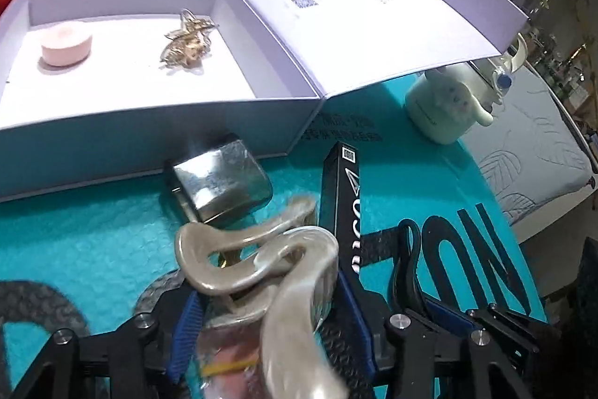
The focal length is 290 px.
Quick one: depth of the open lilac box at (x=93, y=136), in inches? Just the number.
4.7
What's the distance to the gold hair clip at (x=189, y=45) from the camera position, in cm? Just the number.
21.6
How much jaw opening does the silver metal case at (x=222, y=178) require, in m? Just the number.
0.048
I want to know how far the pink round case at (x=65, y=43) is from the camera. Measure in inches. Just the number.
6.6
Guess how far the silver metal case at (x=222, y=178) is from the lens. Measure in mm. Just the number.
144
